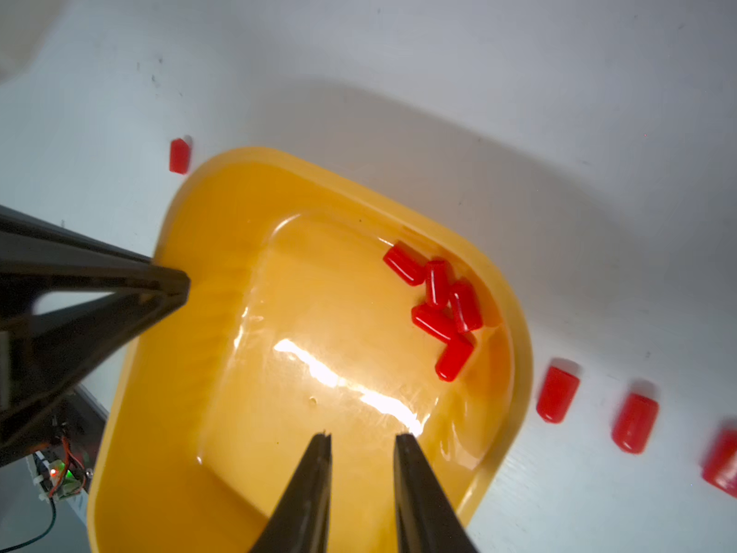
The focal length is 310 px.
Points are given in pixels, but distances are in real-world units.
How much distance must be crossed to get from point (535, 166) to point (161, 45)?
272 millimetres

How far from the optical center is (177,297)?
0.148 metres

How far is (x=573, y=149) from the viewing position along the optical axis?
148 mm

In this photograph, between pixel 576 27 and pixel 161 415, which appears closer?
pixel 576 27

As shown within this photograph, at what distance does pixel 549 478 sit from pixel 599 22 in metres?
0.201

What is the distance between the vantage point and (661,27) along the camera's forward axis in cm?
13.5

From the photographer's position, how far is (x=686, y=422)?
14.3cm

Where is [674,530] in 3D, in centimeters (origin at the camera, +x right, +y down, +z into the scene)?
(13.7, 10.7, 14.7)

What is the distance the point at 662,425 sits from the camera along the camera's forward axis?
146mm

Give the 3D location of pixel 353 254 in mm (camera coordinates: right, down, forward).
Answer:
(-10, -12, 184)

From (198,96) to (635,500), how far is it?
0.336 meters

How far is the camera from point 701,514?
14.4cm

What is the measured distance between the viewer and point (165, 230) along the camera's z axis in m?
0.144

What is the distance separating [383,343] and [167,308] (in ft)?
0.377

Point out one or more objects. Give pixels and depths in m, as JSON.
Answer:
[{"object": "tray floor", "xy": [247, 383], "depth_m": 0.214}]

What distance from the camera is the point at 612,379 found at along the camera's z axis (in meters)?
0.150

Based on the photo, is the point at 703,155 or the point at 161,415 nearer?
the point at 703,155

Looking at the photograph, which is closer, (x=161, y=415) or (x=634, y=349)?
(x=634, y=349)
